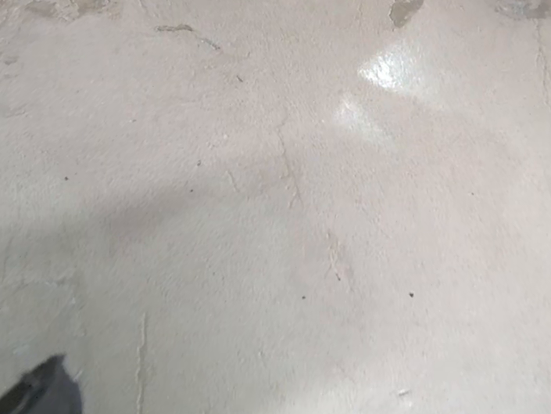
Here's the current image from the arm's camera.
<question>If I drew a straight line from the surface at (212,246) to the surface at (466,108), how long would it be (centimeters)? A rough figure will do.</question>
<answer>~15 cm</answer>
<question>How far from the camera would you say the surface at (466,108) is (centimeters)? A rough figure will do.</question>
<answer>I'd say 28 cm.</answer>
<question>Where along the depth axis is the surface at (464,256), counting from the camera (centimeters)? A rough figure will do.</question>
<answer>25 cm, roughly.</answer>
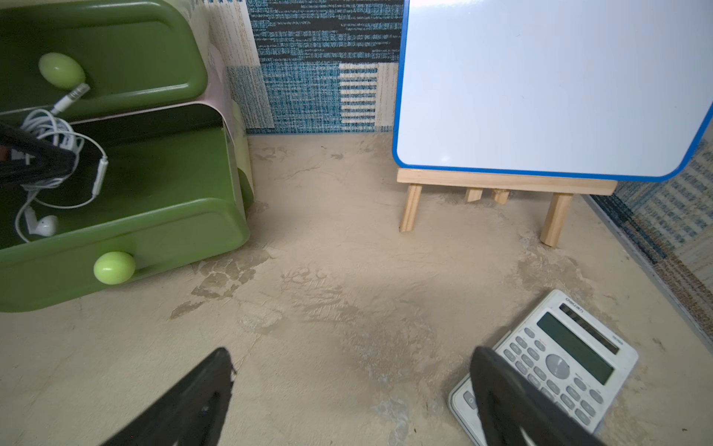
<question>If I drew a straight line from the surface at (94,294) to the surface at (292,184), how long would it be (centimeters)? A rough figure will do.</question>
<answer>~27 cm</answer>
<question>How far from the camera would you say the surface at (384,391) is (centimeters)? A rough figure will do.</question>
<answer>I'd say 23 cm.</answer>
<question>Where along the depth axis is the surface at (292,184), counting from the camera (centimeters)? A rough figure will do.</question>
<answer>41 cm, roughly.</answer>
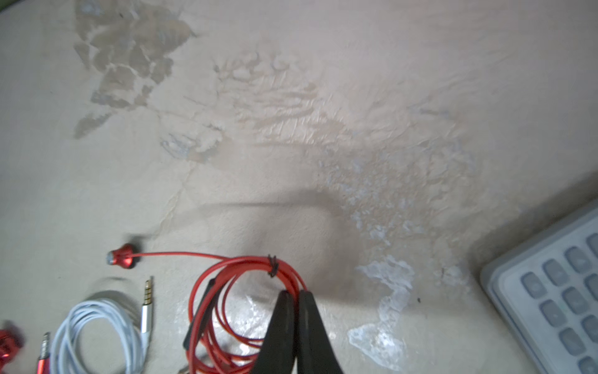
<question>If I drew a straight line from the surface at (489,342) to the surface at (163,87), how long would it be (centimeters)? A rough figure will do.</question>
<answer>~26 cm</answer>
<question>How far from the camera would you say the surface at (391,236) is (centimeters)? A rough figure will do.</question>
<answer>I'd say 13 cm.</answer>
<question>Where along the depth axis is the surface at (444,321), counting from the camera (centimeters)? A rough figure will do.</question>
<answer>12 cm, roughly.</answer>
